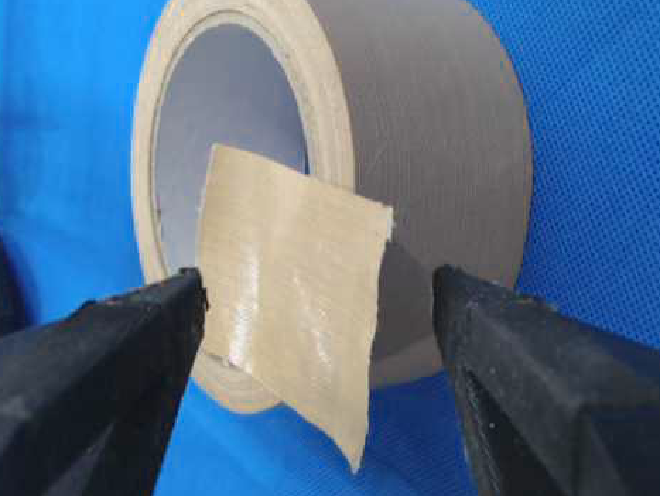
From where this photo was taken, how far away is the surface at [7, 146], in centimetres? Around 50.5 centimetres.
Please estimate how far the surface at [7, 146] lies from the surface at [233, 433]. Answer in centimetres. 27.9 centimetres or so.
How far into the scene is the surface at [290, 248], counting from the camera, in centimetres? About 18.2 centimetres from the camera.
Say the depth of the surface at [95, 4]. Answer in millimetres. That's 389 millimetres.
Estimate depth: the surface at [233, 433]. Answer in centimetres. About 30.4 centimetres.
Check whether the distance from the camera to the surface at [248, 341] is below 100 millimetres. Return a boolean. false
